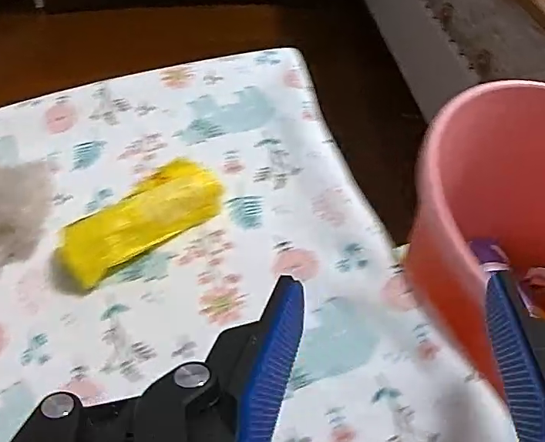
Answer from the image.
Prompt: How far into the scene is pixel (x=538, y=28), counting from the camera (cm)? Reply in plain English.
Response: Pixel (x=538, y=28) appears at a camera distance of 51.2 cm.

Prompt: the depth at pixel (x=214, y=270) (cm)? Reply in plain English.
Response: The depth at pixel (x=214, y=270) is 24.3 cm.

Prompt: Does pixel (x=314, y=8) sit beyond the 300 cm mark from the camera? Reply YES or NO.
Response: NO

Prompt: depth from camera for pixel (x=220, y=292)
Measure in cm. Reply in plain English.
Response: The picture puts pixel (x=220, y=292) at a depth of 23.6 cm.

